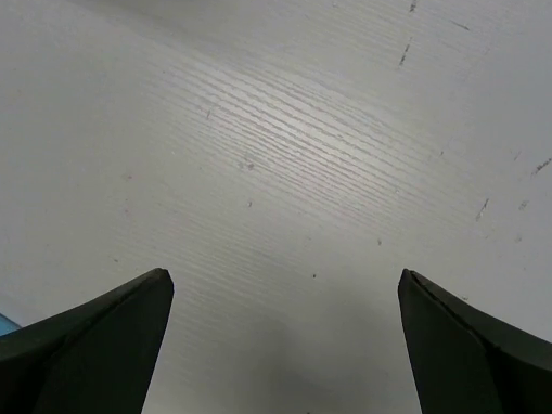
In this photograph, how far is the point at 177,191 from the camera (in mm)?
266

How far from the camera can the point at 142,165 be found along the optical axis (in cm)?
26.8

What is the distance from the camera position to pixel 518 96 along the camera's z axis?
0.248 m

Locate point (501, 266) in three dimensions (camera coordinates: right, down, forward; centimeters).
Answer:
(13.6, 3.5, 24.5)

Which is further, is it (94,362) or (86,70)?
(86,70)

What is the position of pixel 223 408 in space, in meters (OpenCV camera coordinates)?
(-0.032, 0.125, 0.259)

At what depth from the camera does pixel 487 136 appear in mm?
249

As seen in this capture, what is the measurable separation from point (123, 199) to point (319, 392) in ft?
0.557

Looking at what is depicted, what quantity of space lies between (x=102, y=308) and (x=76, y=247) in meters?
0.184

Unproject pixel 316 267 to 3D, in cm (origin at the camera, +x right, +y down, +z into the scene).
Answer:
(2.4, 3.7, 25.6)

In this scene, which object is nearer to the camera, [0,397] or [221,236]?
[0,397]

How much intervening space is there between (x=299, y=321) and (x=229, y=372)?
54mm

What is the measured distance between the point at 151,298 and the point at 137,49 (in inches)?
7.60

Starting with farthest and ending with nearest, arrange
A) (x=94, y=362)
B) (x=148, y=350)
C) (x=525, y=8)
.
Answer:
(x=525, y=8) > (x=148, y=350) > (x=94, y=362)

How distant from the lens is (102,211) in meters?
0.270

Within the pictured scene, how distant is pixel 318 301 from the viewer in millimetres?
255

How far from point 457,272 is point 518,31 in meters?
0.149

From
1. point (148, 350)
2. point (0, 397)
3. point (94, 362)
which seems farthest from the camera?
point (148, 350)

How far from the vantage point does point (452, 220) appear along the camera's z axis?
0.249 meters

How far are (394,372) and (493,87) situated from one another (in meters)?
0.182

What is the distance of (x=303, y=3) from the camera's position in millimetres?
263

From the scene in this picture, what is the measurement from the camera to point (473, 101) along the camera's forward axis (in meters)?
0.251

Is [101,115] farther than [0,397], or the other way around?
[101,115]
